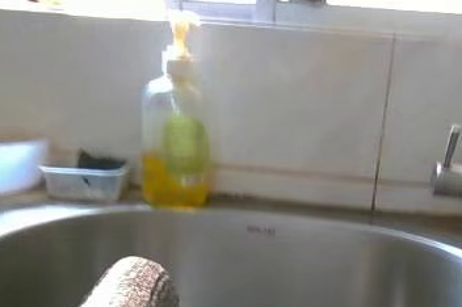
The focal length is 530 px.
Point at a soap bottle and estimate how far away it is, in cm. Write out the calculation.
Position in the image: (176, 143)
Endpoints: (175, 12), (175, 205)
Size in pixels = 205 - 12 = 193 px
Actual size: about 19.0 cm
Distance from the camera = focal length * actual size / size in pixels = 530 * 19.0 / 193 = 52.2 cm
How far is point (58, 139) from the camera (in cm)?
61.3
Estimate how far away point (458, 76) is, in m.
0.555
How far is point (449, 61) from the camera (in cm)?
55.2
